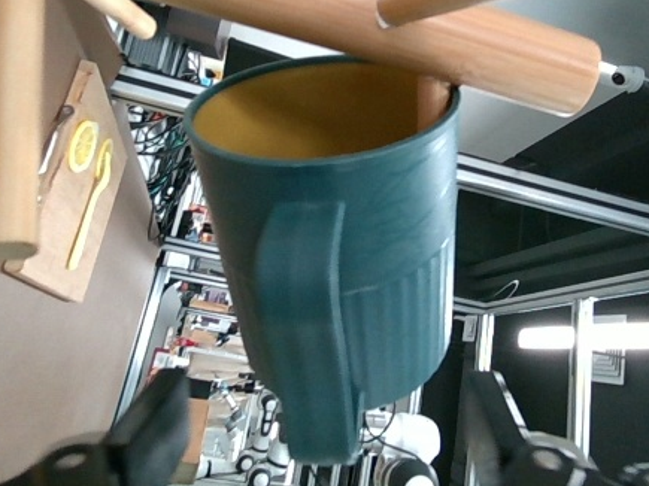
Is it true that the cutting board located at <45, 272> is anywhere but the left half of the image?
Answer:
no
Say the cutting board located at <45, 272> is blown leftward. Does it drift toward the edge or the middle of the image?
Answer:
the edge
